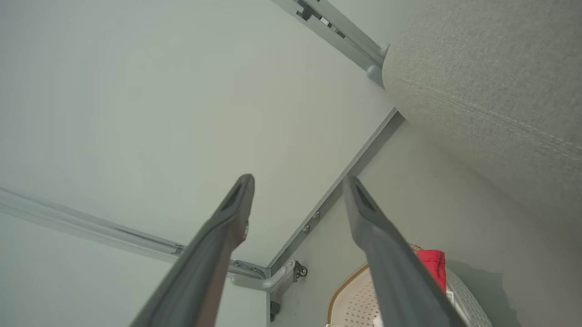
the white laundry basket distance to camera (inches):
20.5
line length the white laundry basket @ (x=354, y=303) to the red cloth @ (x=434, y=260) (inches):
10.9
